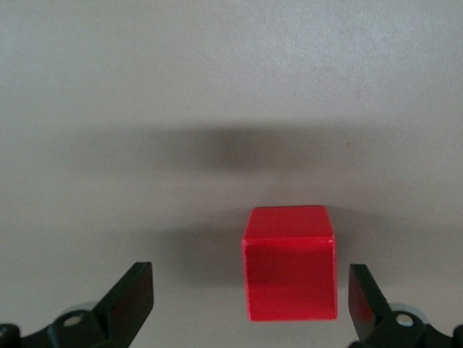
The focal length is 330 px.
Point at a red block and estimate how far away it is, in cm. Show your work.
Position in the image: (290, 270)
Endpoints: (287, 207), (291, 320)
Size in pixels = √((291 - 287)² + (320 - 207)²) = 113 px
Physical size ≈ 6.2 cm
Distance from the camera = focal length × physical size / size in pixels = 330 × 6.2 / 113 = 18.1 cm
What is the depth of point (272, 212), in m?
0.202
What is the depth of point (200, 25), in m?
0.194
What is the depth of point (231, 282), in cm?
22.4
